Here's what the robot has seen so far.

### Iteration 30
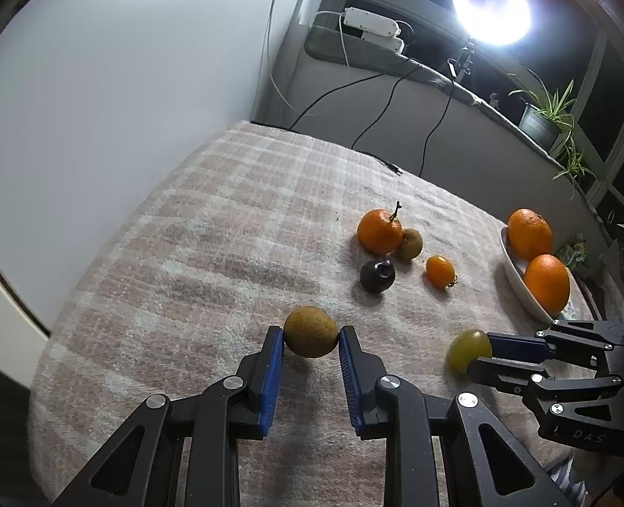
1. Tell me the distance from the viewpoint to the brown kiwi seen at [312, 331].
11.4 cm
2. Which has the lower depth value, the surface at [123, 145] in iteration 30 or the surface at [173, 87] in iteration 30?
The surface at [123, 145] in iteration 30

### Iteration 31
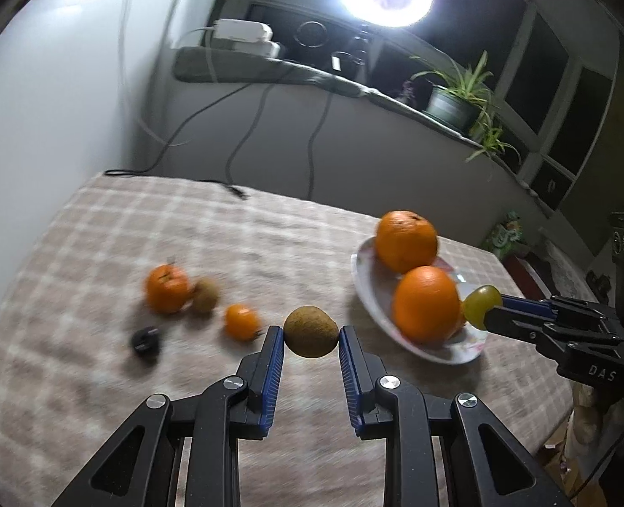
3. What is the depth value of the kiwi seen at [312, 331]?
11.5 cm
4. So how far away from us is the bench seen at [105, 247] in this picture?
19.7 cm
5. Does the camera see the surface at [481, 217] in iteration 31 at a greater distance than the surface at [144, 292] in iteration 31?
Yes
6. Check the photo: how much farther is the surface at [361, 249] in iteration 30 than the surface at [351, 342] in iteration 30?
10.3 cm
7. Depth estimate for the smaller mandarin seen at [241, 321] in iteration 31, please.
18.0 cm
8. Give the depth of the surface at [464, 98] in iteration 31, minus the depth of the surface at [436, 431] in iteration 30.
49.3 cm
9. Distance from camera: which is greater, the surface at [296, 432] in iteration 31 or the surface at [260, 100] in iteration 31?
The surface at [260, 100] in iteration 31
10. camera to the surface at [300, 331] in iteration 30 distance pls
11.5 cm
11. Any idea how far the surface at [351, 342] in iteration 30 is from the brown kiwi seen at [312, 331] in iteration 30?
2.0 cm
